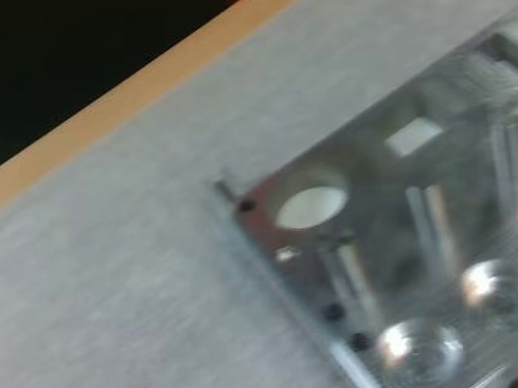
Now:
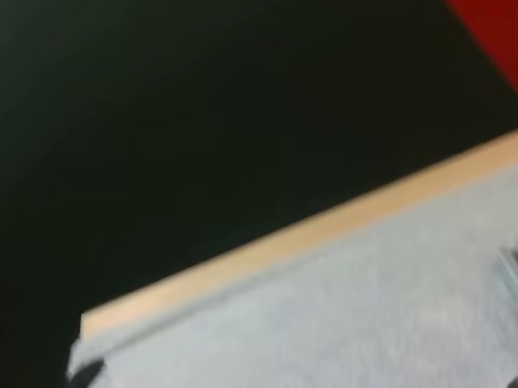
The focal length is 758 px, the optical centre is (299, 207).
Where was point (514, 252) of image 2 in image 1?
[221, 186]
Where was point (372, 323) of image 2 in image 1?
[74, 308]
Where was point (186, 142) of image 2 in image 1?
out of view
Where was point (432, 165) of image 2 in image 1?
[124, 68]
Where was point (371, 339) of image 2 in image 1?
[76, 330]
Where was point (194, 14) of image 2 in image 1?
out of view
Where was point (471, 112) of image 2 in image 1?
[153, 1]
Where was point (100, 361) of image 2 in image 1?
out of view
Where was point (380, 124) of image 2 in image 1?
[48, 32]
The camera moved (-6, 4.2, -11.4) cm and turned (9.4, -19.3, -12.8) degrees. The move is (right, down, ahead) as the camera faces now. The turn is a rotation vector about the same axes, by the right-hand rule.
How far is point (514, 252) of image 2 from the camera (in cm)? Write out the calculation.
In image 1: (221, 186)
Lens distortion: small
Corrected for the turn = (221, 186) rotated by (-9.4, 19.3, 12.8) degrees = (471, 324)
Shift in y = 324 - 252 = 72 px
Pixels from centre = 324 - 207 = 117 px
Depth = (focal length · move down - pixels from centre · move ahead) / shift = (758 · 4.2 - 117 · (-11.4)) / 72 = (3183.6 - (-1333.8)) / 72 = 4517.4 / 72 = 62.7 cm
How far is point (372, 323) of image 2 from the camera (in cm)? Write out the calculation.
In image 1: (74, 308)
Lens distortion: small
Corrected for the turn = (74, 308) rotated by (-9.4, 19.3, 12.8) degrees = (301, 407)
Shift in y = 407 - 323 = 84 px
Pixels from centre = 407 - 207 = 200 px
Depth = (focal length · move down - pixels from centre · move ahead) / shift = (758 · 4.2 - 200 · (-11.4)) / 84 = (3183.6 - (-2280)) / 84 = 5463.6 / 84 = 65.0 cm
